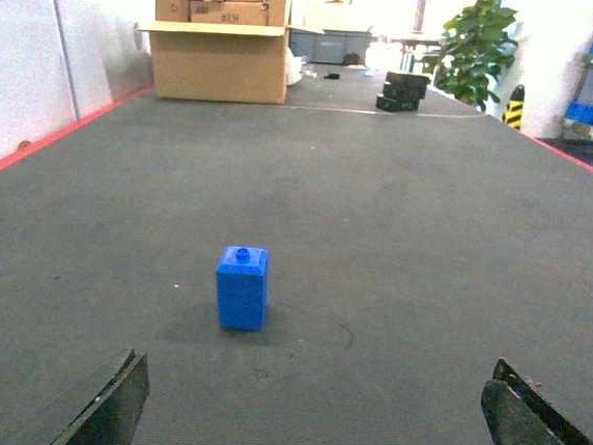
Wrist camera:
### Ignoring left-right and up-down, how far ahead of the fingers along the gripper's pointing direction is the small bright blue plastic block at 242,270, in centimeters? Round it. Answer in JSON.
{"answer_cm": 26}

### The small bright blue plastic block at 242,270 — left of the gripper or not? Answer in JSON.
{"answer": true}

